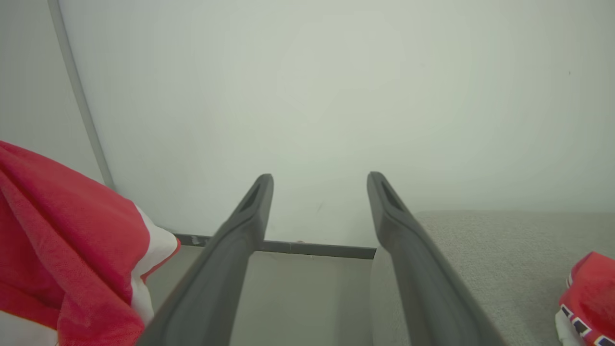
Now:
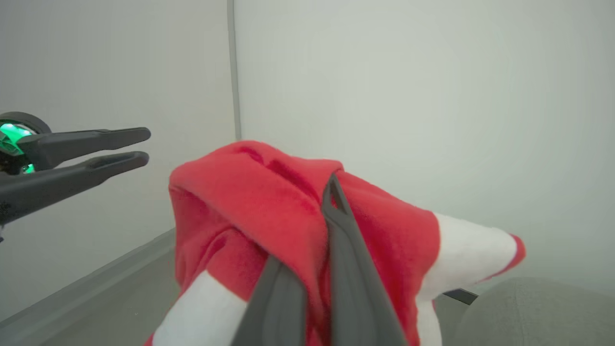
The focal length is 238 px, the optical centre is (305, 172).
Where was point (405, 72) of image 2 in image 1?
[272, 46]
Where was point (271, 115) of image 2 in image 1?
[141, 121]
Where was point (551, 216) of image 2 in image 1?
[425, 152]
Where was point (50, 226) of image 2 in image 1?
out of view
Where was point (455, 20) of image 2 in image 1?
out of view
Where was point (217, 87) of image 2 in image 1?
[59, 101]
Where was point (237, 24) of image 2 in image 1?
[67, 21]
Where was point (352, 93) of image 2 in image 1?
[225, 77]
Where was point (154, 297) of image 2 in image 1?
out of view
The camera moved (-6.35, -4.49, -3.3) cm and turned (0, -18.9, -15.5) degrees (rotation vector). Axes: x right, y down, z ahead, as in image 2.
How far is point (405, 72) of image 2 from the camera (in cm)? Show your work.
Same point in image 1: (272, 46)
Lens distortion: small
Corrected for the turn = (272, 46) rotated by (0, 18.9, 15.5) degrees = (387, 48)
Parallax in y = 48 − 72 = -24 px
Pixels from centre = 48 − 172 = -124 px
Depth = (focal length × move down − pixels from centre × move ahead) / parallax = (238 × (-4.49) − (-124) × (-3.3)) / (-24) = (-1068.62 − 409.2) / (-24) = -1477.82 / (-24) = 61.6 cm
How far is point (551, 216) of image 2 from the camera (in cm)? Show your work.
Same point in image 1: (425, 152)
Lens distortion: too large to triangulate
Estimated depth ≈ 55.3 cm
